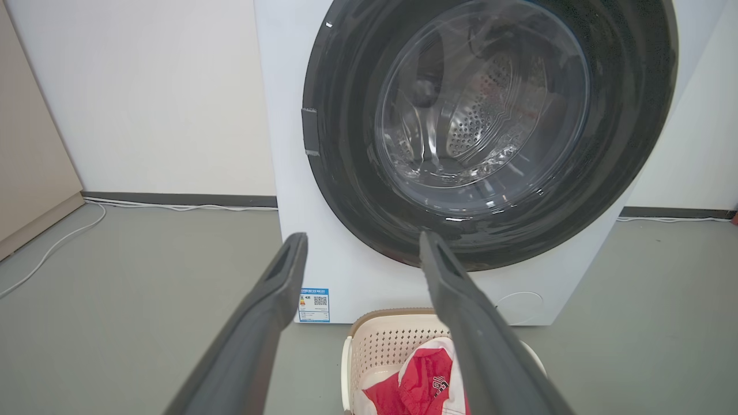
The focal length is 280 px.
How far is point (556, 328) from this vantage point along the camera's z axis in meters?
0.67

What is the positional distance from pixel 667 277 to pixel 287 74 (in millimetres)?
1203

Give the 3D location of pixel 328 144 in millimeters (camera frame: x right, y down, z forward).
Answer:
(-55, -76, 400)

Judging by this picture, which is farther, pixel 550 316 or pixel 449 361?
pixel 550 316

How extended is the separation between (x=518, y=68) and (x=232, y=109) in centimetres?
87.0

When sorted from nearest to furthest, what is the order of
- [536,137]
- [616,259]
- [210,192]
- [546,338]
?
[536,137], [546,338], [616,259], [210,192]

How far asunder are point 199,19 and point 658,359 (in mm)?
1464

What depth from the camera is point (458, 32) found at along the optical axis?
36.9 cm

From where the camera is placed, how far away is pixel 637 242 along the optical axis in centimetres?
97.4

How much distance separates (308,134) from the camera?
0.39 m

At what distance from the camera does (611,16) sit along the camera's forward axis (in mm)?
315

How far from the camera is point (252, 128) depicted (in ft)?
3.21

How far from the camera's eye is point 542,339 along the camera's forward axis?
25.38 inches

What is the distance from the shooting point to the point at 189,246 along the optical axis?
88.1cm

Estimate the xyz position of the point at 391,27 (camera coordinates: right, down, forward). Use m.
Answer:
(0.029, -0.211, 0.345)

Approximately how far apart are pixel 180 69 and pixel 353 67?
80.4 cm

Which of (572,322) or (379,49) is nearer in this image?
(379,49)
